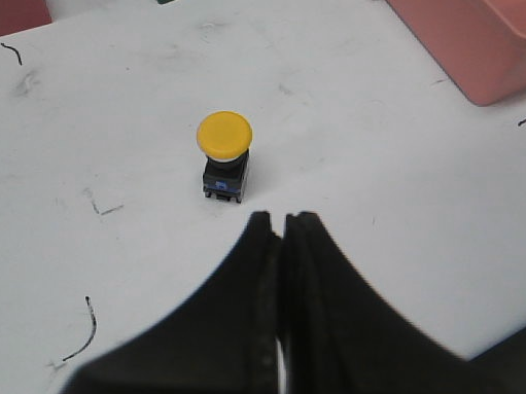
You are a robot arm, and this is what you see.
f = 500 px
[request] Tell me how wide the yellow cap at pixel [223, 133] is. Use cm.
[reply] 3.7 cm
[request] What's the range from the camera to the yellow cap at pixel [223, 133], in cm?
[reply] 34.4 cm
